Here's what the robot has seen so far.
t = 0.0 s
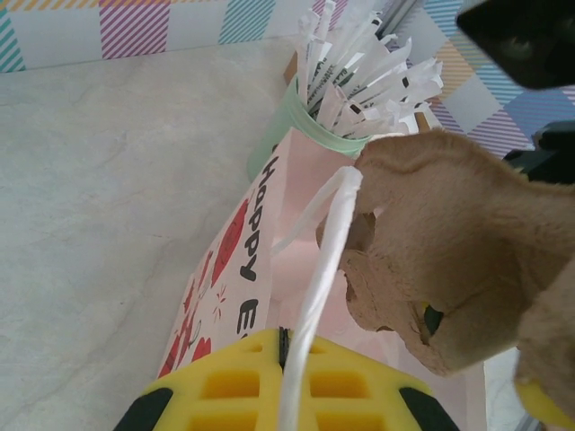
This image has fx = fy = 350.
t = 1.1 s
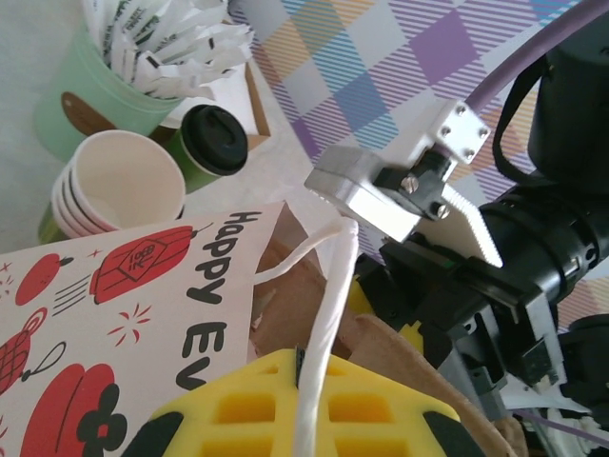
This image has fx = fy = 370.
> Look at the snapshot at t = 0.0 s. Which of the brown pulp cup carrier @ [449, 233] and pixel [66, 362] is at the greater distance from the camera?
pixel [66, 362]
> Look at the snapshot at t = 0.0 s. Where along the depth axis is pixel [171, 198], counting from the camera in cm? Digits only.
42.2
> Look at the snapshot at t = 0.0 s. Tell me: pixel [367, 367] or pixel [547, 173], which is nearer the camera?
pixel [367, 367]
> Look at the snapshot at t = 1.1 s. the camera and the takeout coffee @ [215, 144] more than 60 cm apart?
No.
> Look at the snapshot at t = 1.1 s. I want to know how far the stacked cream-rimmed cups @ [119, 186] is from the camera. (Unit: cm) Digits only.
31.3
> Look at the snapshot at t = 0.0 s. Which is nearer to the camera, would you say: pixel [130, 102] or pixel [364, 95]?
pixel [364, 95]
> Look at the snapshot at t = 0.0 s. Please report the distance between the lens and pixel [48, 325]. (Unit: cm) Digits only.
32.5
